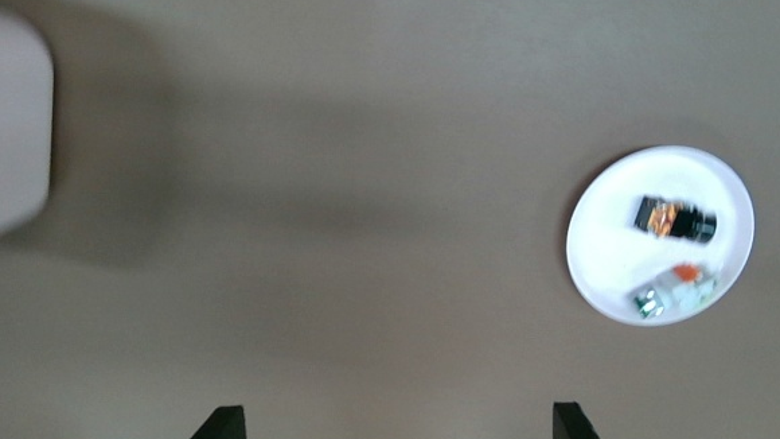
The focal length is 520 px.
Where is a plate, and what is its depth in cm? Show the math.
Pixel: (613, 259)
Opposite edges: (568, 235), (753, 235)
Apparent span = 753 - 568 = 185 px
True span ~ 18.3 cm
Depth = focal length * true span / apparent span = 520 * 18.3 / 185 = 51.4 cm
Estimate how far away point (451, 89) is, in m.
0.489
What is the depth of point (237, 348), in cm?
57.5
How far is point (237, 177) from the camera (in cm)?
51.7
